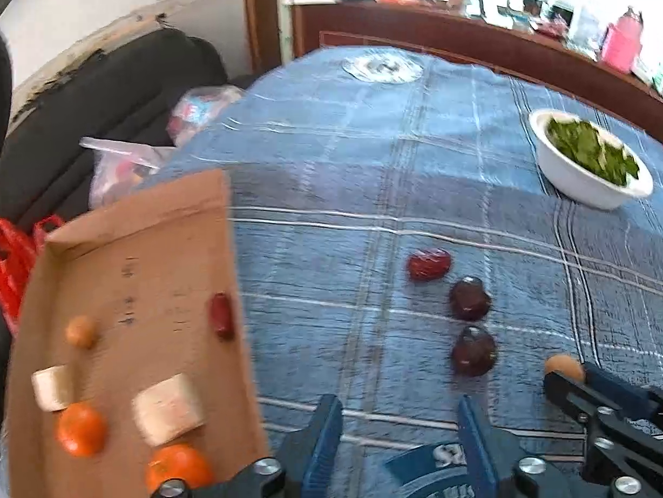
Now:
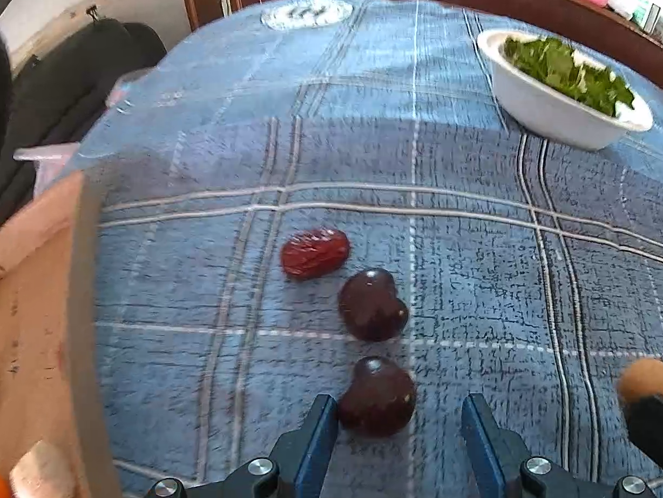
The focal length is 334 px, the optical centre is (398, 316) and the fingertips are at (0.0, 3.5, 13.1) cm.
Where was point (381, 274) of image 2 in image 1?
[476, 282]
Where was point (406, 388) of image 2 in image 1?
[491, 350]
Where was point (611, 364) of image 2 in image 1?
[613, 353]
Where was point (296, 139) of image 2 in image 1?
[404, 185]
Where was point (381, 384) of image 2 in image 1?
[477, 346]
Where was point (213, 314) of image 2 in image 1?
[354, 296]
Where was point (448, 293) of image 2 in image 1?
[511, 299]
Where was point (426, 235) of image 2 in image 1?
[496, 262]
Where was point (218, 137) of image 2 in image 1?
[341, 170]
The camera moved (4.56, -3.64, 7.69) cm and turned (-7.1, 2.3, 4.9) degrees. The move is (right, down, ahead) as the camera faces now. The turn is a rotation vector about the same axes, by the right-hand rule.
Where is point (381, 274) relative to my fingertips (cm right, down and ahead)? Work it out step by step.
In image 1: (476, 282)
Lens distortion: small
Corrected for the turn = (476, 282) rotated by (7.1, -2.3, -4.9) degrees = (459, 234)
Parallax in x = 459 - 381 = 78 px
Pixels from centre = 459 - 398 = 61 px
Depth = (focal length * move right - pixels from centre * move ahead) / parallax = (334 * 4.56 - 61 * 7.69) / 78 = (1523.04 - 469.09) / 78 = 1053.95 / 78 = 13.5 cm
Right of the camera = (x - centre x) * depth / focal length = (381 - 398) * 13.5 / 334 = -0.7 cm
Down from the camera = (y - centre y) * depth / focal length = (274 - 316) * 13.5 / 334 = -1.7 cm
From the fingertips = (right, down, depth) - fingertips = (-0.7, -1.7, 13.5) - (0.0, 3.5, 13.1) = (-0.7, -5.2, 0.4) cm
Between the fingers? no
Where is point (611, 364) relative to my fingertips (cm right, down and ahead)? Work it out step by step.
In image 1: (613, 353)
Lens distortion: large, but it mostly cancels out here
Corrected for the turn = (613, 353) rotated by (7.1, -2.3, -4.9) degrees = (595, 294)
Parallax in y = 294 - 364 = -70 px
Pixels from centre = 294 - 316 = -22 px
Depth = (focal length * move down - pixels from centre * move ahead) / parallax = (334 * (-3.64) - (-22) * 7.69) / (-70) = (-1215.76 - (-169.18)) / (-70) = -1046.58 / (-70) = 15.0 cm
Right of the camera: about 11.3 cm
Down from the camera: about 2.6 cm
From the fingertips = (right, down, depth) - fingertips = (11.3, 2.6, 15.0) - (0.0, 3.5, 13.1) = (11.3, -0.9, 1.9) cm
Between the fingers? no
